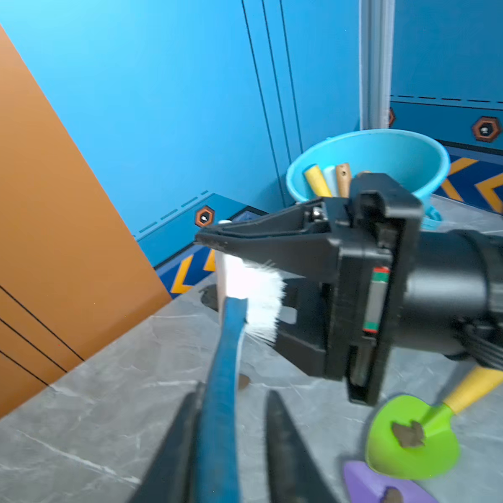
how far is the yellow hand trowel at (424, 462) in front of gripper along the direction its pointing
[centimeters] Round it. 11 cm or so.
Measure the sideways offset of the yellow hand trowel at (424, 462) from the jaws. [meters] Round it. Around 0.20 m right.
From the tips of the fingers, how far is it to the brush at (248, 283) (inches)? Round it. About 2 in from the brush at (248, 283).
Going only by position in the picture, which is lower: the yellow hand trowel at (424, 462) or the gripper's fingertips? The yellow hand trowel at (424, 462) is lower in the picture.
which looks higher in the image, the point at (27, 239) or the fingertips In the image, the point at (27, 239) appears higher than the fingertips.
